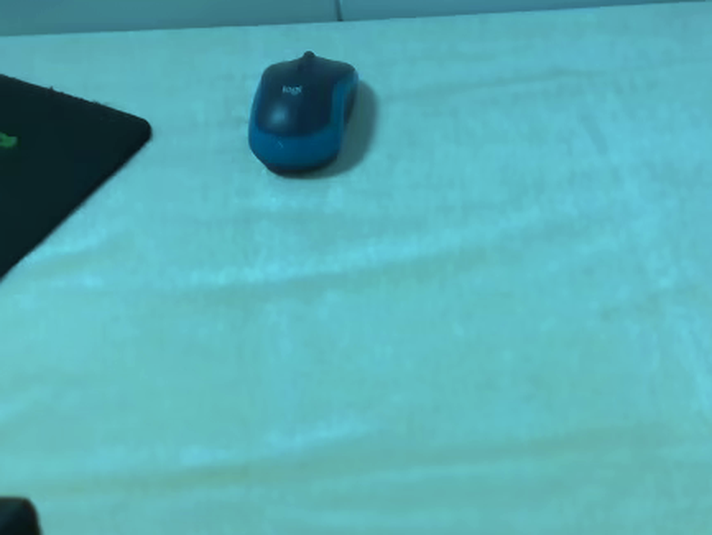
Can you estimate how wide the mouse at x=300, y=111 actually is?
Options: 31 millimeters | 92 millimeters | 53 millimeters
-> 53 millimeters
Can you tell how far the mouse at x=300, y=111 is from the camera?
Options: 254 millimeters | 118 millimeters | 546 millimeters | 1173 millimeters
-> 546 millimeters
